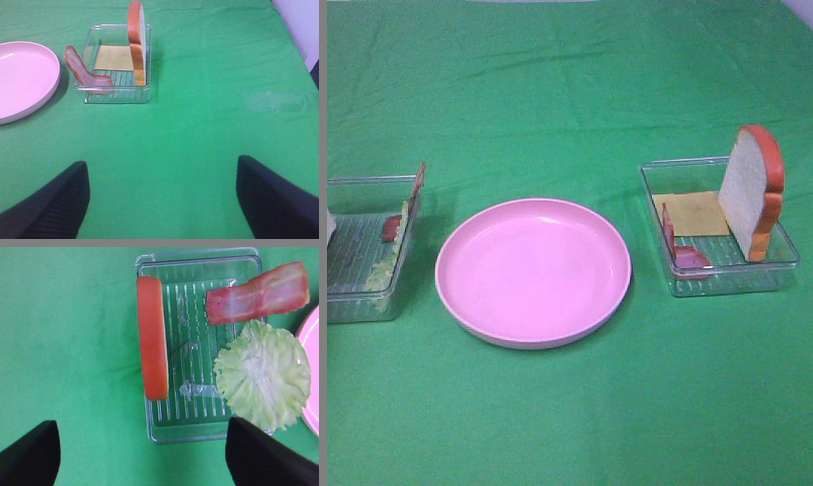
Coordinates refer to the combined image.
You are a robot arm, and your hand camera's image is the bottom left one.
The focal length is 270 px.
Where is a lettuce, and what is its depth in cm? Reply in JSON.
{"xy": [264, 376], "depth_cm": 28.9}
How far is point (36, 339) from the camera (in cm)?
32.6
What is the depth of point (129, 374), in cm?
32.8
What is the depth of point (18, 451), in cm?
8.9
